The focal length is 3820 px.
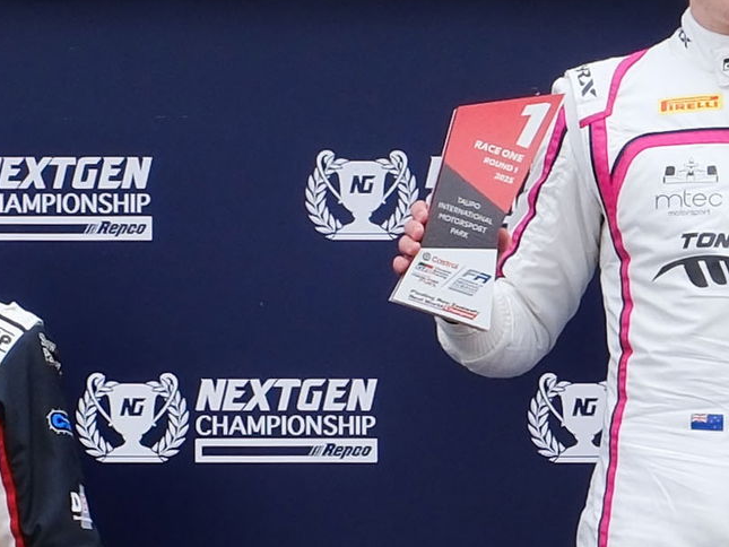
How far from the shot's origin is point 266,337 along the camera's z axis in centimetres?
714

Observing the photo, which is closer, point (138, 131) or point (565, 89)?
point (565, 89)

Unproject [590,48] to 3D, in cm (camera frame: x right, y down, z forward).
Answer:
(42, -42, 716)

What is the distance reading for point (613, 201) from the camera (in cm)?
580

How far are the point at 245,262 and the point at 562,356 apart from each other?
2.02ft

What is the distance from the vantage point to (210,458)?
7.12 metres

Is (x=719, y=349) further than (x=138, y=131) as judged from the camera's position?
No

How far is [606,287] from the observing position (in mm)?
5934

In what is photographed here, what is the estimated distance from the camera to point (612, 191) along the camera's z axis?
5807 mm

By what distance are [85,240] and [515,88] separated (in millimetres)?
855

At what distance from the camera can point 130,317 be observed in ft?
23.4

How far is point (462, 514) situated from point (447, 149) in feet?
4.99

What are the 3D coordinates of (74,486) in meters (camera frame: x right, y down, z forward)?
(-0.42, 0.31, 5.57)

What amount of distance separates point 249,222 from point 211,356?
0.26 meters

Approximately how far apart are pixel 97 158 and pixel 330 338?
55cm

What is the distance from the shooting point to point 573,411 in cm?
712

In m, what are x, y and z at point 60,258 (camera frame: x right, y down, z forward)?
(-0.57, -0.03, 7.15)

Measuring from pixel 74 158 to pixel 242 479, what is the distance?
2.24ft

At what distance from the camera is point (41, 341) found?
5.72 m

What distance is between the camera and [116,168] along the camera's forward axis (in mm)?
7168

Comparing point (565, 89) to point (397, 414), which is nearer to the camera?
point (565, 89)
